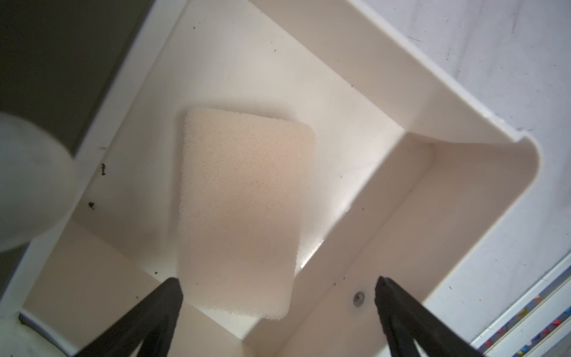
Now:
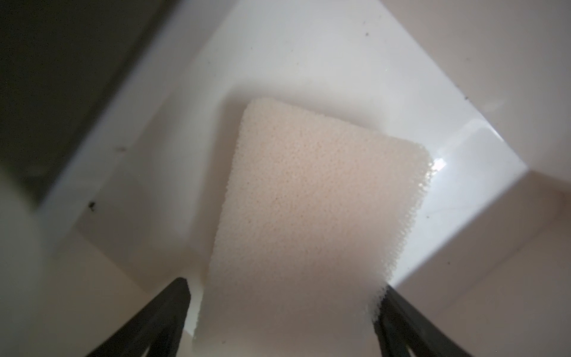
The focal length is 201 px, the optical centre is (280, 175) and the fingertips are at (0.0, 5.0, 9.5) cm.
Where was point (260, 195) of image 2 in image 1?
[205, 173]
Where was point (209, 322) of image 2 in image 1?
[185, 271]
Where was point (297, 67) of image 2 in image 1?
[229, 80]
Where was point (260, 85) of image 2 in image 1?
[205, 98]
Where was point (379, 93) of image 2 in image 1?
[290, 91]
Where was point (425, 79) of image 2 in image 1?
[320, 77]
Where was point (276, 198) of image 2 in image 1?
[216, 173]
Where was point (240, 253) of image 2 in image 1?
[198, 215]
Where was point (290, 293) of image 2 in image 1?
[237, 239]
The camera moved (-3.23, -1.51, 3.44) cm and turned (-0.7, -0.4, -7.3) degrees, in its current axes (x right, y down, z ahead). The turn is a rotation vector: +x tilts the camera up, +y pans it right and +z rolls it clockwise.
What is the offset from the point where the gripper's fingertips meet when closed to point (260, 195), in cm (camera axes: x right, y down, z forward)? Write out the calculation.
Match in image 1: (205, 173)
Lens distortion: small
With the camera's turn undone = (205, 173) rotated by (0.7, 0.4, 7.3) degrees = (208, 161)
Parallax in x = 208 - 260 = -52 px
Pixels from centre = 208 - 280 = -72 px
Depth = (focal length * move right - pixels from centre * move ahead) / parallax = (201 * (-3.23) - (-72) * 3.44) / (-52) = (-649.23 - (-247.68)) / (-52) = -401.55 / (-52) = 7.7 cm
Right of the camera = (x - centre x) * depth / focal length = (260 - 280) * 7.7 / 201 = -0.8 cm
Down from the camera = (y - centre y) * depth / focal length = (195 - 175) * 7.7 / 201 = 0.8 cm
From the fingertips = (right, down, depth) - fingertips = (-0.8, 0.8, 7.7) - (0.0, 5.0, 9.5) = (-0.8, -4.2, -1.8) cm
Is that point where the fingertips would close? no
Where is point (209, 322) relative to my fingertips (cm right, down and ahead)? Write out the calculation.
Match in image 1: (185, 271)
Lens distortion: small
With the camera's turn undone = (185, 271) rotated by (0.7, 0.4, 7.3) degrees = (176, 255)
Parallax in y = 255 - 322 = -67 px
Pixels from centre = 255 - 175 = 80 px
Depth = (focal length * move down - pixels from centre * move ahead) / parallax = (201 * (-1.51) - 80 * 3.44) / (-67) = (-303.51 - 275.2) / (-67) = -578.71 / (-67) = 8.6 cm
Right of the camera: about -3.1 cm
Down from the camera: about 5.9 cm
From the fingertips = (right, down, depth) - fingertips = (-3.1, 5.9, 8.6) - (0.0, 5.0, 9.5) = (-3.1, 0.9, -0.9) cm
Is that point where the fingertips would close? maybe
